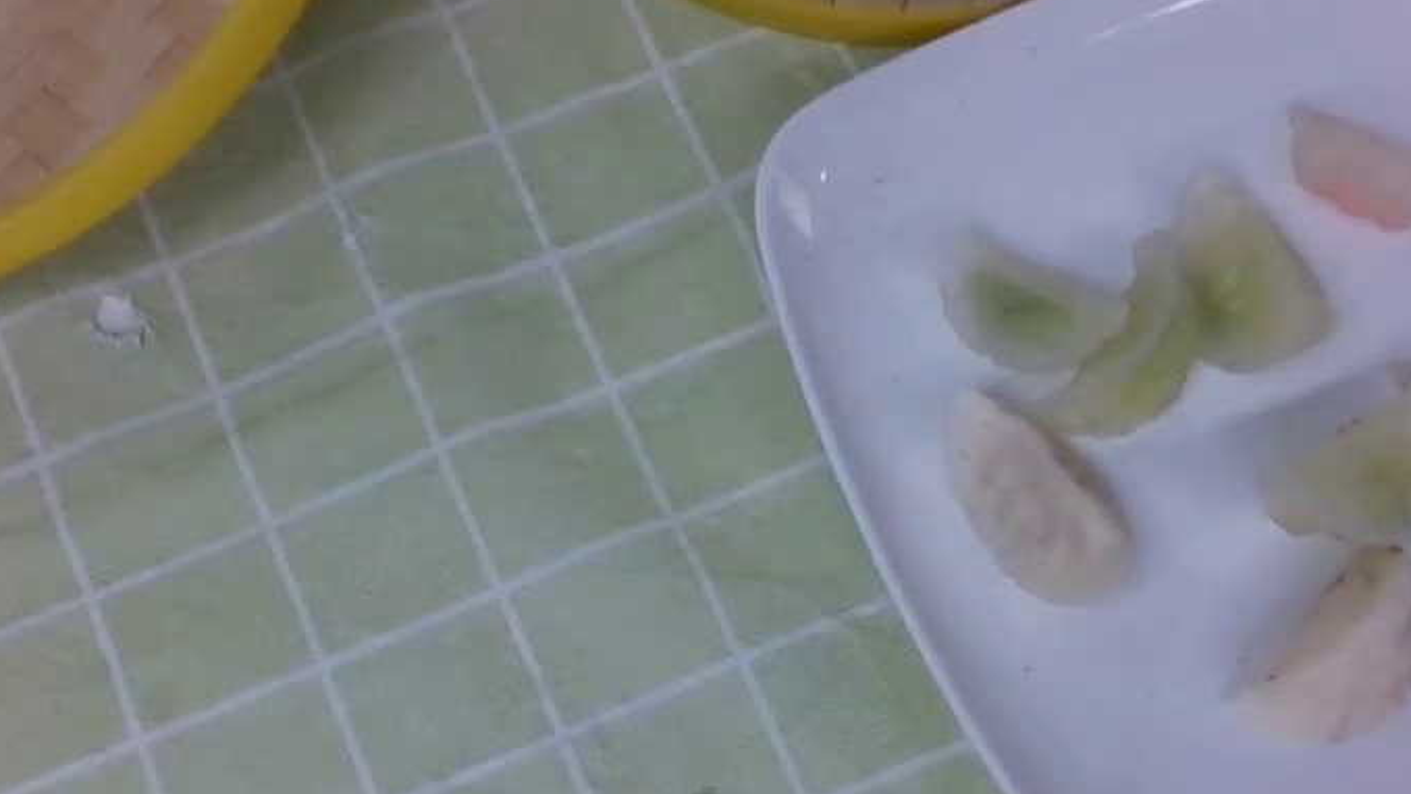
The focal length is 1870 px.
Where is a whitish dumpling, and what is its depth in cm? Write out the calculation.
Position in the image: (1035, 504)
Edges: (960, 400), (1102, 597)
Span in the image = √((1102 - 960)² + (597 - 400)²) = 243 px
Real span ≈ 5.8 cm
Depth = focal length × real span / span in the image = 1870 × 5.8 / 243 = 44.6 cm
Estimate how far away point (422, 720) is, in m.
0.458
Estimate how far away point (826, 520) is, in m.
0.468
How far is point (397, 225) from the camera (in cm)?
49.4
